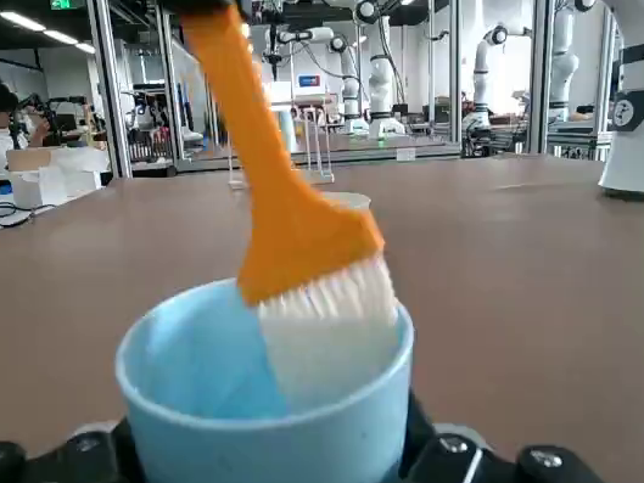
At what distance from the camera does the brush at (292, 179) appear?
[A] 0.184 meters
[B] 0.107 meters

[B]

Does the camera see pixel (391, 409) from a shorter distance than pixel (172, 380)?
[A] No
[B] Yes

[B]

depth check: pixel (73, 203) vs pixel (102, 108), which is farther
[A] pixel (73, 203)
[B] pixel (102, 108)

[B]

